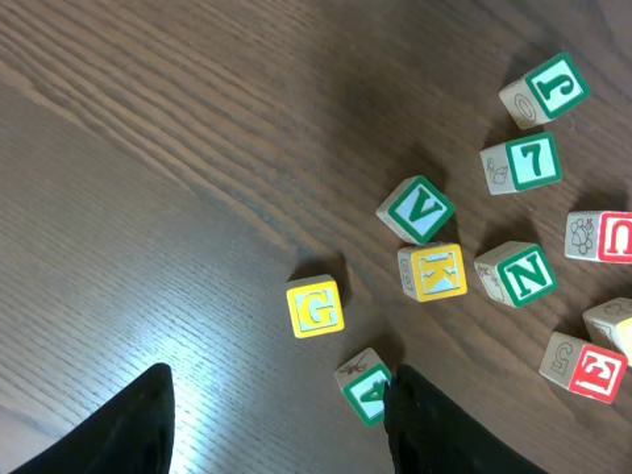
How far away from the viewer does pixel column 265, row 125 sit? (Unit: metres) Tell me briefly.
=> 0.276 m from the camera.
How much distance separates the camera from pixel column 524, row 206? (Unit: metres) Tell me briefly.
=> 0.294 m or so.
Please report the distance between the lens and pixel column 119, row 71. (Unit: metres) Answer in a sentence.
=> I'd estimate 0.266 m.
Any idea how far pixel column 119, row 71 is from pixel column 289, row 224? (Unit: metres) Answer in a sentence.
=> I get 0.149 m.
Now find how far pixel column 262, row 333 is from pixel column 400, row 261. (Unit: metres) Tell me briefly.
=> Around 0.102 m, point to point.
Pixel column 262, row 333 is how far from the camera? (Unit: metres) Tell me briefly.
=> Around 0.282 m.
What's the camera's distance to pixel column 400, row 261? (Unit: metres) Tell me briefly.
=> Maybe 0.280 m.
